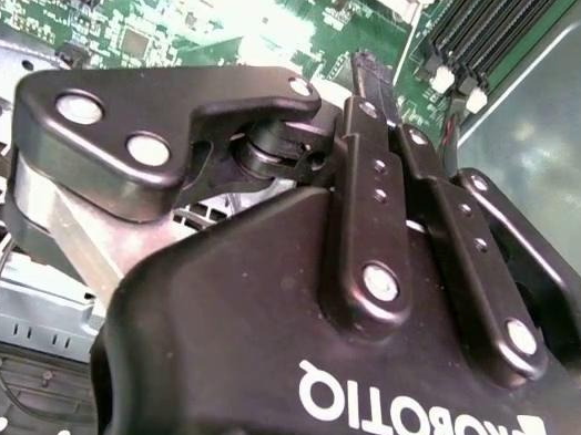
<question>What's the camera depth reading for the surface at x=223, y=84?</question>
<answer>114mm</answer>
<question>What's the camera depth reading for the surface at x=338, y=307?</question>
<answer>72mm</answer>
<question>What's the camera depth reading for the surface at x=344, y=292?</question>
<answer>72mm</answer>
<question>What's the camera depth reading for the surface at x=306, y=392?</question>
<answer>63mm</answer>
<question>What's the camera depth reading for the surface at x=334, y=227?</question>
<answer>89mm</answer>
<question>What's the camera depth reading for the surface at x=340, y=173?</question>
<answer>104mm</answer>
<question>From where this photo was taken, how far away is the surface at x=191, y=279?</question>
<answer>69mm</answer>
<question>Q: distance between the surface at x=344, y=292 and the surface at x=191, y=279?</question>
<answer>25mm</answer>
